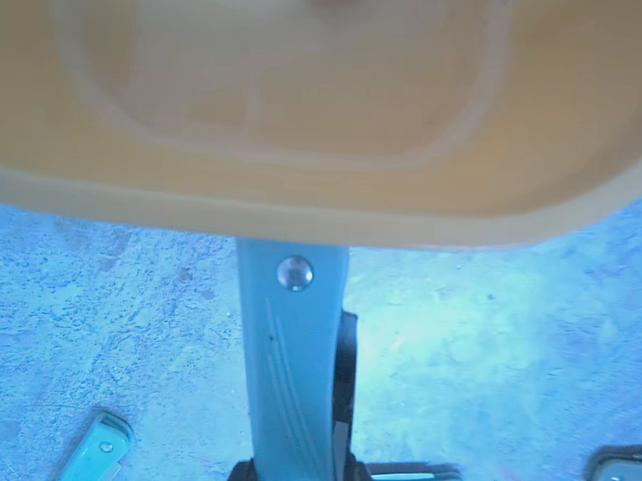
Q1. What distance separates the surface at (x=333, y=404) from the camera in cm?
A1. 7.8 centimetres

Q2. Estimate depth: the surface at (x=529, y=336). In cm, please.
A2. 17.5 centimetres

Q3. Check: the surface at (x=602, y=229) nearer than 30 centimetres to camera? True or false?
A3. True

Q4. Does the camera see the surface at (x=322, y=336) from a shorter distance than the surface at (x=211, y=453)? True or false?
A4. True

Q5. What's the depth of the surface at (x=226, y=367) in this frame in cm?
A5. 16.9 centimetres

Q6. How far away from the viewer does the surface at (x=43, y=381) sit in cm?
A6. 16.6 centimetres

